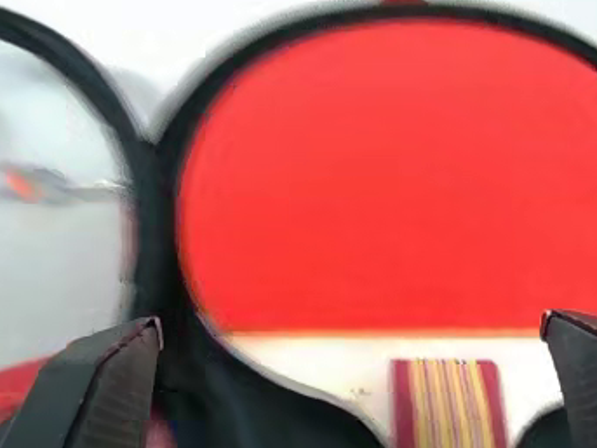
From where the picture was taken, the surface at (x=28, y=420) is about 68 millimeters away.
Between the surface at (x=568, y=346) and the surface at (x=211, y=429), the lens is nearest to the surface at (x=568, y=346).
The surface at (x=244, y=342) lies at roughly 186 millimeters from the camera.
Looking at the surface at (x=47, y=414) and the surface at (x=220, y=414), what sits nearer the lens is the surface at (x=47, y=414).
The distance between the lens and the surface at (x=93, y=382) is 74 millimeters.
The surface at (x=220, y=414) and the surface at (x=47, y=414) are 111 millimeters apart.
